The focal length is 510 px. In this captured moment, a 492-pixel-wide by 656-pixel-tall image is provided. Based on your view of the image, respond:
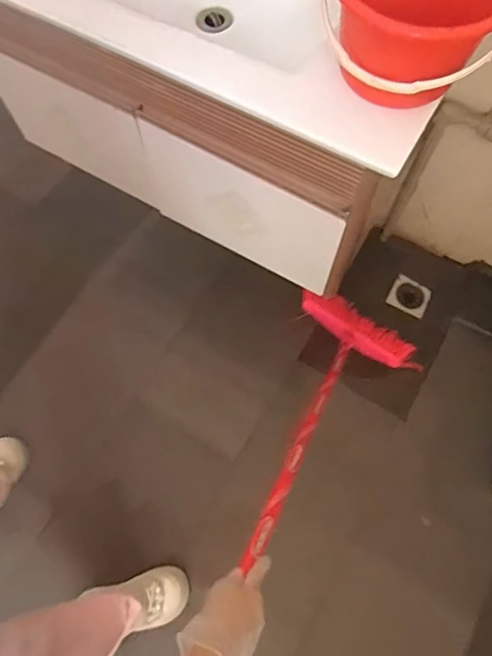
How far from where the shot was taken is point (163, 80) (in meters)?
0.64

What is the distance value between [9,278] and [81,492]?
1.12 metres

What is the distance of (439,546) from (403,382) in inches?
14.55

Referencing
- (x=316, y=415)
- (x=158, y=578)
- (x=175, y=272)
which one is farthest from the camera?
(x=175, y=272)

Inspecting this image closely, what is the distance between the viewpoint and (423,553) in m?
1.22

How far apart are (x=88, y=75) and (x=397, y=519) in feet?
3.78

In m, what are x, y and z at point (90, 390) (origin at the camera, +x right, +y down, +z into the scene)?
(-0.439, 0.170, 1.437)

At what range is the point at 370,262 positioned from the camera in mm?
1466

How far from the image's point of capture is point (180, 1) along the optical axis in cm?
78.7

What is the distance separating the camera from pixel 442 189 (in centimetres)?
115.8

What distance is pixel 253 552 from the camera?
67.0cm

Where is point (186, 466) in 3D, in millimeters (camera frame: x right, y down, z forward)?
(-160, 361, 1393)

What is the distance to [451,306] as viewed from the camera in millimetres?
1388

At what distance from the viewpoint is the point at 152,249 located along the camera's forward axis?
1539 millimetres

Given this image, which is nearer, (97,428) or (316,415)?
(316,415)

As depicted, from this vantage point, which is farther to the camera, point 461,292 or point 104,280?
point 104,280

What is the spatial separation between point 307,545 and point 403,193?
90.7 cm

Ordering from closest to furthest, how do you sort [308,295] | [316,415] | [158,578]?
[316,415] → [158,578] → [308,295]

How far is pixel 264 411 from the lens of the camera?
1.40m

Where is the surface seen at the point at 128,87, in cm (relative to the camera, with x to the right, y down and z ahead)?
(-17.1, -35.1, 69.7)

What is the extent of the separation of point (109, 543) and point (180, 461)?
0.25 metres

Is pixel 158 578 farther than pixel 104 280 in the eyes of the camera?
No

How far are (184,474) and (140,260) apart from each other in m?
0.64
